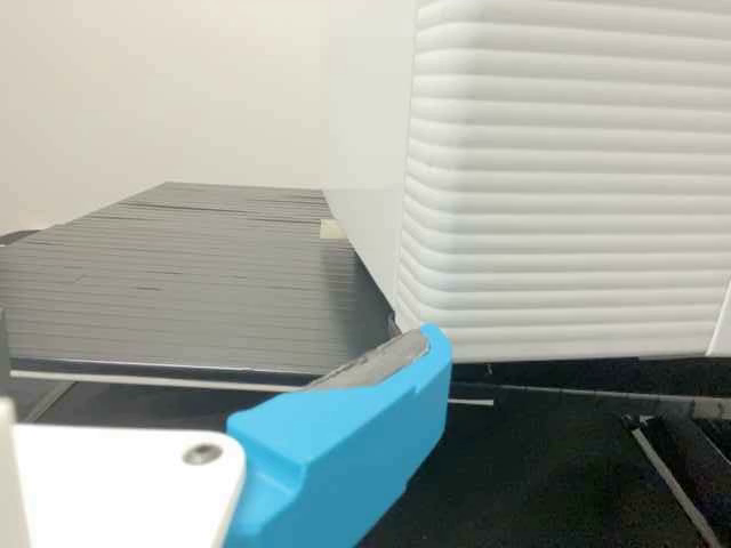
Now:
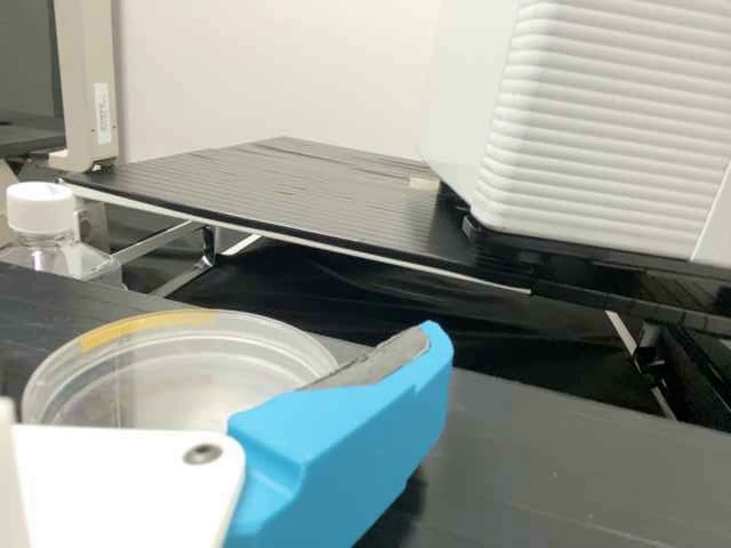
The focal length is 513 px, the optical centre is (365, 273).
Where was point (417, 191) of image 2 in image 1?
[331, 243]
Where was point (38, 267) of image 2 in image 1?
out of view
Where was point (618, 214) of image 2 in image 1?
[608, 315]
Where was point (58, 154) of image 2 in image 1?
out of view
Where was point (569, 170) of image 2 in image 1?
[533, 267]
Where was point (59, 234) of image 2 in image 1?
out of view
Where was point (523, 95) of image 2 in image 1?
[449, 170]
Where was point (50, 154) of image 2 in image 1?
out of view
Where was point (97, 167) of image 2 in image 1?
out of view
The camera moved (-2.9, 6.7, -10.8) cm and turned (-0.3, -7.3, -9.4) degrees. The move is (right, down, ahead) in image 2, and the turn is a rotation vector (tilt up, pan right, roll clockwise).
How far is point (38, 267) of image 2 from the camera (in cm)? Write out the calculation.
Same point in image 1: out of view, so can't triangulate
Depth by eye ≈ 35.5 cm
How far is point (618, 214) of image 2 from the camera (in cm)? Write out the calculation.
Same point in image 1: (608, 315)
Lens distortion: small
Without the rotation = (608, 315) rotated by (0.3, 7.3, 9.4) degrees = (682, 363)
Parallax in y = 363 - 214 = 149 px
Pixels from centre = 363 - 273 = 90 px
Depth = (focal length * move down - pixels from centre * move ahead) / parallax = (513 * 6.7 - 90 * (-10.8)) / 149 = (3437.1 - (-972)) / 149 = 4409.1 / 149 = 29.6 cm
